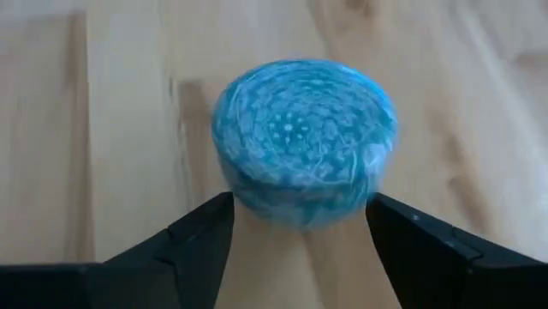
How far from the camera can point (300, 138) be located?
8.6cm

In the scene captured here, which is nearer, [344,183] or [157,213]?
[344,183]

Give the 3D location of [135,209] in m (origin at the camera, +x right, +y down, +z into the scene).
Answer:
(-0.060, 0.022, 0.117)

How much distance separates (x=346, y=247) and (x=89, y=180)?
113 mm

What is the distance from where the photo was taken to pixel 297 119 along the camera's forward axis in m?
0.09

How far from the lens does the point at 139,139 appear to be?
0.13 meters

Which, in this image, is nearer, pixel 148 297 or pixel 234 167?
pixel 148 297

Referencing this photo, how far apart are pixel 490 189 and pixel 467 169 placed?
0.043ft

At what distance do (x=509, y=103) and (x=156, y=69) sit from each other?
7.10 inches

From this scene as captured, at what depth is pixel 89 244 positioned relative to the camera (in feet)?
0.37

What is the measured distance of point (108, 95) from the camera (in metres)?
0.13

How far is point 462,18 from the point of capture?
15.9cm

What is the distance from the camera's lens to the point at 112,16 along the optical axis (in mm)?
148

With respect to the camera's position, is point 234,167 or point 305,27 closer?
point 234,167

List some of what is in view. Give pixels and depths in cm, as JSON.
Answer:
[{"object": "blue cup", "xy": [304, 142], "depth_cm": 8.5}]

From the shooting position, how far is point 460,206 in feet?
0.41

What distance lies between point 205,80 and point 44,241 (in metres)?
0.10

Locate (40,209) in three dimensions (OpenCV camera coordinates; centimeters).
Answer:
(-9.9, 2.2, 11.5)
